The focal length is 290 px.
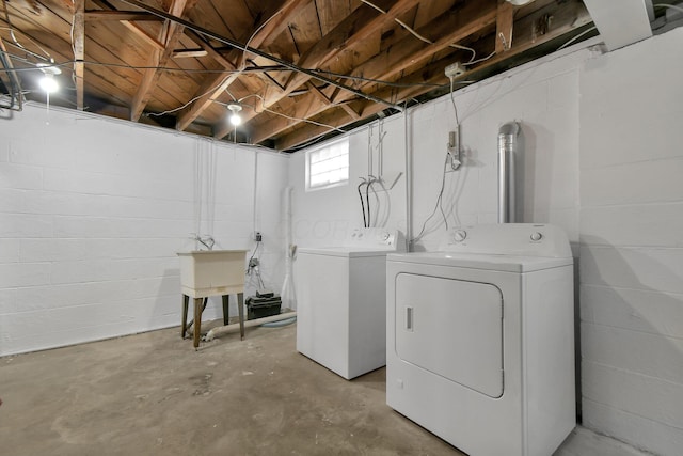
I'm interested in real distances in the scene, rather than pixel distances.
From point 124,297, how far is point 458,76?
3.60m

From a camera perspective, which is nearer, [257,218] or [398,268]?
[398,268]

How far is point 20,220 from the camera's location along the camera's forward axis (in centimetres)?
248

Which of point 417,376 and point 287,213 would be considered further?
point 287,213

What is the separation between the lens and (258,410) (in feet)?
5.52

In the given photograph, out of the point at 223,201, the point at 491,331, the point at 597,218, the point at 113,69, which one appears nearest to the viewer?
the point at 491,331

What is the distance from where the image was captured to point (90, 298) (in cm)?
273

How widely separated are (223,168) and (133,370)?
89.2 inches

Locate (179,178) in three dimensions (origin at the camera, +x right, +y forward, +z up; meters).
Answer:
(-1.81, 3.25, 0.55)

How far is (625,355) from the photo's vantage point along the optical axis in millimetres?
1447

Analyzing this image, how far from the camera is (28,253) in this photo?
8.20 feet

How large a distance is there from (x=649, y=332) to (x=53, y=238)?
13.9 ft

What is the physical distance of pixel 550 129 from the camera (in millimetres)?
1776

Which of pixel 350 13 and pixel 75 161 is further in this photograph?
pixel 75 161

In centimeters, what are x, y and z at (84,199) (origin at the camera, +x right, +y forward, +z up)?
(-243, 274, 27)

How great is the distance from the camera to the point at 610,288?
1490mm

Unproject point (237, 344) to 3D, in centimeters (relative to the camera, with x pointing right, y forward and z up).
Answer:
(-97, 269, -108)

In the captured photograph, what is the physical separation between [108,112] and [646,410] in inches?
182

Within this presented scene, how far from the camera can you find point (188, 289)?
105 inches

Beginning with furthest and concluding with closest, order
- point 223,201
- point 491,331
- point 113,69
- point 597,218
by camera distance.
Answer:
1. point 223,201
2. point 113,69
3. point 597,218
4. point 491,331

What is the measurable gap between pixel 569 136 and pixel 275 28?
1.82 metres

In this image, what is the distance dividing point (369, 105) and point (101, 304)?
10.5ft

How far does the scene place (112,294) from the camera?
9.32 feet
